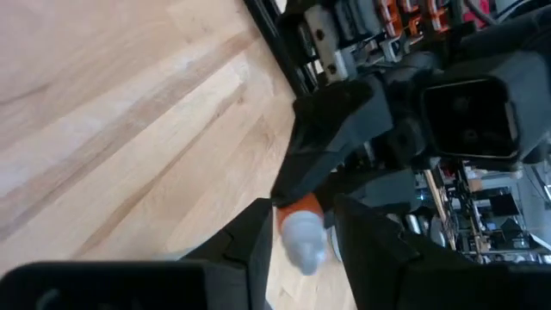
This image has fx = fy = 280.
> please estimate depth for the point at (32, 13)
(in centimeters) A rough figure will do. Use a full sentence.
The point at (32, 13) is at a depth of 22 centimetres.
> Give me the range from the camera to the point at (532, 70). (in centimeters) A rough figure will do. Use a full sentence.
The camera sees the point at (532, 70) at a depth of 13 centimetres.
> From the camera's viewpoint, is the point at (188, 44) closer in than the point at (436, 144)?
No.
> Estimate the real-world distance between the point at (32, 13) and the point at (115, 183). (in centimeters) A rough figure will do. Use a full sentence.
The point at (115, 183) lies at a distance from the point at (32, 13) of about 15 centimetres.
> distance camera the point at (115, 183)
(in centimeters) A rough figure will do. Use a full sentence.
From the lens, the point at (115, 183) is about 24 centimetres away.
